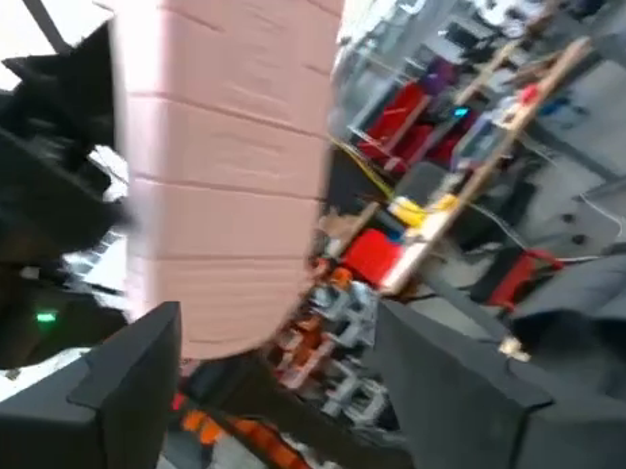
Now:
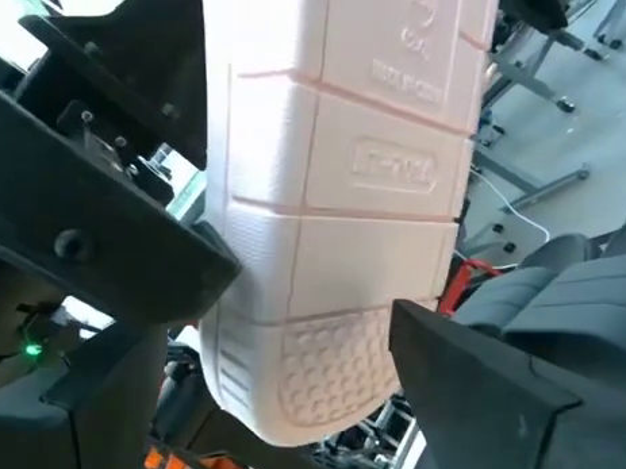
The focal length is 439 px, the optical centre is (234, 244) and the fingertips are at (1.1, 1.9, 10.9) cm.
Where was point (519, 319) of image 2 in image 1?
[611, 308]
